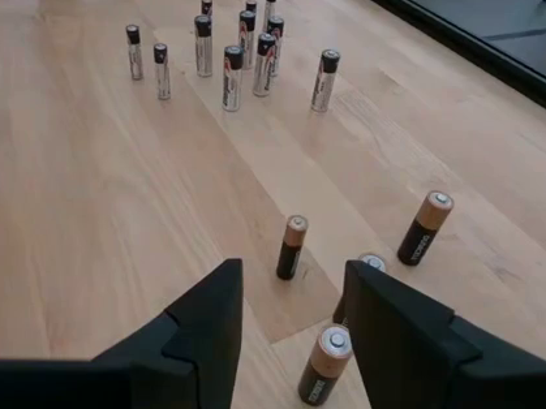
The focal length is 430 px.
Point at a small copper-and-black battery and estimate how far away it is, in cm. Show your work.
Pixel: (330, 354)
Edges: (309, 357), (341, 373)
Size in the image = √((341 − 309)² + (373 − 357)²) = 36 px
True size ≈ 1.3 cm
Depth = focal length × true size / size in the image = 430 × 1.3 / 36 = 15.5 cm
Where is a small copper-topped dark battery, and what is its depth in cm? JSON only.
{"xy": [438, 205], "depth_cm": 20.7}
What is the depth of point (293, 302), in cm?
21.4
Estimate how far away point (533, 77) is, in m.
0.385
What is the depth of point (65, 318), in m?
0.196
